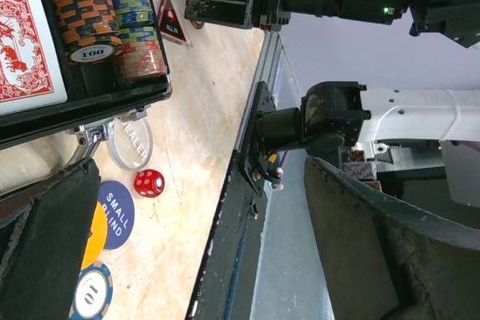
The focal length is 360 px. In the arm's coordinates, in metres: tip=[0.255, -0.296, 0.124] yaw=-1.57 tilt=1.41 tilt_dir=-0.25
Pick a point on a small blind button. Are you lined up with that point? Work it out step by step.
Small blind button: at (115, 213)
Spot straight below the gripper: (31, 195)
Offset right in the picture ≈ 0.069 m
Offset up in the picture ≈ -0.001 m
Picture right, in the arm's axes = (cos(yaw), sin(yaw)) = (cos(-1.57), sin(-1.57)) = (0.001, -1.000)
Picture up, in the arm's axes = (-sin(yaw), cos(yaw)) = (1.000, 0.001)
Move = offset right · picture right + offset up · picture up = 0.069 · (0.001, -1.000) + (-0.001) · (1.000, 0.001) = (-0.001, -0.069) m
Goal = tip + move = (0.255, -0.296) + (-0.001, -0.069) = (0.254, -0.365) m
Length of the move = √((-0.001)² + (-0.069)²) = 0.069 m
Lined up (within 0.02 m)? 0.069 ≥ 0.02, so no
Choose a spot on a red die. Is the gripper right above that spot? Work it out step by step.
Red die: at (149, 182)
Spot straight below the gripper: (31, 195)
Offset right in the picture ≈ 0.093 m
Offset up in the picture ≈ 0.026 m
Picture right, in the arm's axes = (cos(yaw), sin(yaw)) = (cos(-1.57), sin(-1.57)) = (0.001, -1.000)
Picture up, in the arm's axes = (-sin(yaw), cos(yaw)) = (1.000, 0.001)
Move = offset right · picture right + offset up · picture up = 0.093 · (0.001, -1.000) + 0.026 · (1.000, 0.001) = (0.026, -0.093) m
Goal = tip + move = (0.255, -0.296) + (0.026, -0.093) = (0.281, -0.389) m
Length of the move = √(0.026² + (-0.093)²) = 0.097 m
Lined up (within 0.02 m)? 0.097 ≥ 0.02, so no
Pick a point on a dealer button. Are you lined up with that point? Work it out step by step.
Dealer button: at (130, 143)
Spot straight below the gripper: (31, 195)
Offset right in the picture ≈ 0.074 m
Offset up in the picture ≈ 0.054 m
Picture right, in the arm's axes = (cos(yaw), sin(yaw)) = (cos(-1.57), sin(-1.57)) = (0.001, -1.000)
Picture up, in the arm's axes = (-sin(yaw), cos(yaw)) = (1.000, 0.001)
Move = offset right · picture right + offset up · picture up = 0.074 · (0.001, -1.000) + 0.054 · (1.000, 0.001) = (0.054, -0.074) m
Goal = tip + move = (0.255, -0.296) + (0.054, -0.074) = (0.309, -0.370) m
Length of the move = √(0.054² + (-0.074)²) = 0.092 m
Lined up (within 0.02 m)? 0.092 ≥ 0.02, so no
